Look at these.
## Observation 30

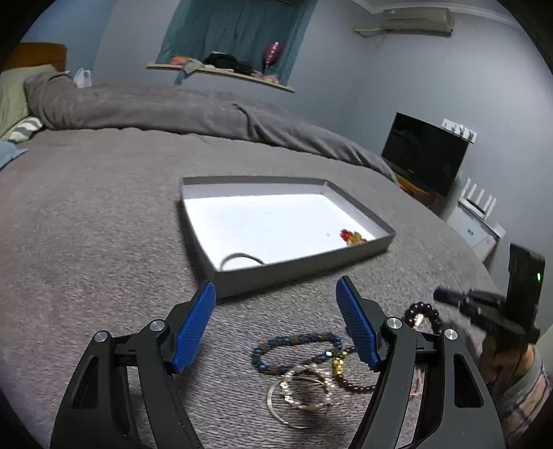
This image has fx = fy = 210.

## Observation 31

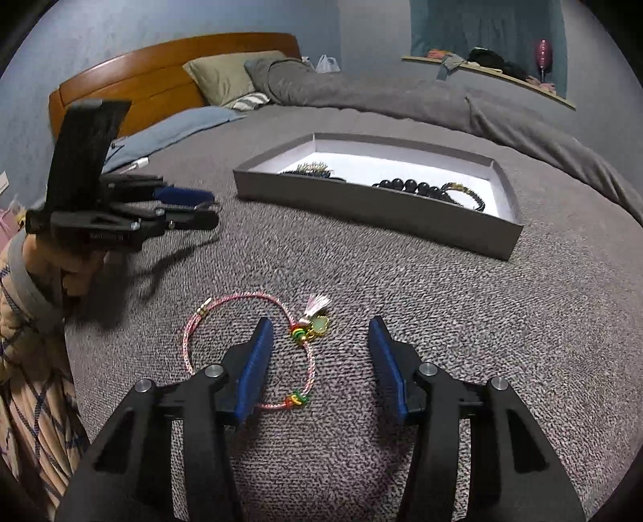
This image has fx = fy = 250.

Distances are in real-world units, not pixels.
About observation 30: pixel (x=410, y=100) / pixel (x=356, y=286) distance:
210.5 centimeters
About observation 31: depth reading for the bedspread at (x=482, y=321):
12.0 centimeters
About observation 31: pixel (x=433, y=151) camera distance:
30.2 centimeters
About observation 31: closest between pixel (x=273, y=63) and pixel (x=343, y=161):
pixel (x=343, y=161)
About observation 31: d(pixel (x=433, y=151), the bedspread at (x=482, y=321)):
27.4 centimeters
